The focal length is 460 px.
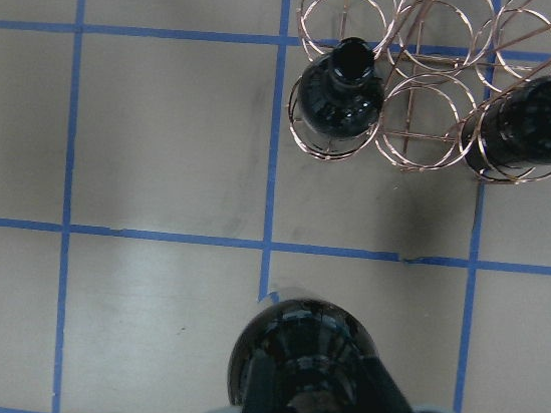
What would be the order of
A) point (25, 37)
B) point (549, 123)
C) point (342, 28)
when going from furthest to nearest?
point (25, 37), point (342, 28), point (549, 123)

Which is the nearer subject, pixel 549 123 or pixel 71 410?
pixel 549 123

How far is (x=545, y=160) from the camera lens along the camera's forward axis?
355 mm

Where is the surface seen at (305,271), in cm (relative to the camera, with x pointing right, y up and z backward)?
(3.5, -7.6, -54.3)

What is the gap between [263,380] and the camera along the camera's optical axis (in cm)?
13.9

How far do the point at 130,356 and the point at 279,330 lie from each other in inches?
16.71

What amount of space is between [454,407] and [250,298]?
0.270m

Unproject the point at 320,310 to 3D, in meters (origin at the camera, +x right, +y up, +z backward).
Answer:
(0.021, -0.048, -0.213)

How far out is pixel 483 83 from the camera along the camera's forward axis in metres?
0.516

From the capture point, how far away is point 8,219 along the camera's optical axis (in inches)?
22.52

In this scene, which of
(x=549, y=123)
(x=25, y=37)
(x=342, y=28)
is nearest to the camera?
(x=549, y=123)

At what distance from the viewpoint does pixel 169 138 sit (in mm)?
551

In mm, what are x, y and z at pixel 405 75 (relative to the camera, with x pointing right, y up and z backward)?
(148, 148, -524)

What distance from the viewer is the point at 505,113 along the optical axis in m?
0.372

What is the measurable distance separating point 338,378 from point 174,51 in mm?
473

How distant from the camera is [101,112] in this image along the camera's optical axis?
0.557 m

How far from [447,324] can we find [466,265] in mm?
72

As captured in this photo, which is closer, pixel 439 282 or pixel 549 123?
pixel 549 123

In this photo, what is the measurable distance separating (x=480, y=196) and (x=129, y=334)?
44.3 centimetres

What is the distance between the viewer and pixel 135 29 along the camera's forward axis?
1.801 ft

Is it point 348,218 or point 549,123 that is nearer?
point 549,123

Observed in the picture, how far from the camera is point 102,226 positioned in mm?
562

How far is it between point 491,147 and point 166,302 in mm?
394
